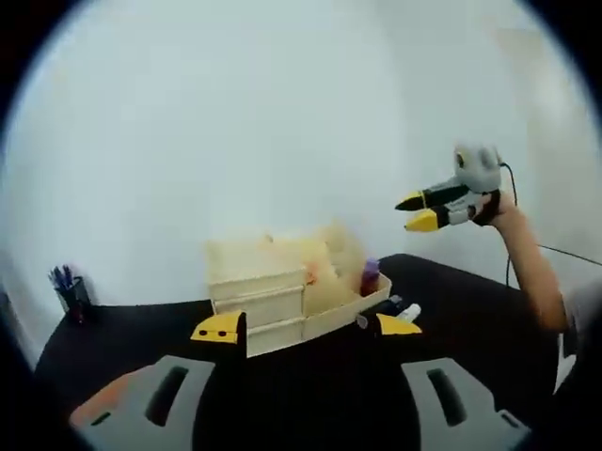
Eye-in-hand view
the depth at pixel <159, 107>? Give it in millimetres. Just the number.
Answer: 296
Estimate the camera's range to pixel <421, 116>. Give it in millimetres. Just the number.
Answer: 563
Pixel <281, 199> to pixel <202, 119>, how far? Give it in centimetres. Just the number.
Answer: 27.2
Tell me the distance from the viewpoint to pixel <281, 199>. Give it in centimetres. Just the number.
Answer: 48.0
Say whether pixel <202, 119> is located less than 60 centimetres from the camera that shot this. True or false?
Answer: True.
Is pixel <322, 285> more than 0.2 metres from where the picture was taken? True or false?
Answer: True.
